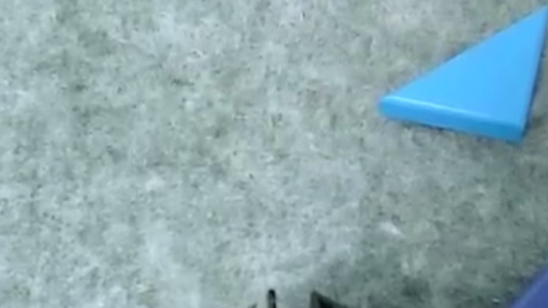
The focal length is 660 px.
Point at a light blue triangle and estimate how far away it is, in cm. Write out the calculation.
Position in the image: (478, 88)
Opposite edges: (461, 53), (510, 140)
Size in the image = √((510 - 461)² + (140 - 53)²) = 100 px
Actual size ≈ 2.4 cm
Depth = focal length × actual size / size in the image = 660 × 2.4 / 100 = 15.8 cm
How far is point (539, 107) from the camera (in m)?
0.164
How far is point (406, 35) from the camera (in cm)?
16.7
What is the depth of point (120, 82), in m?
0.165
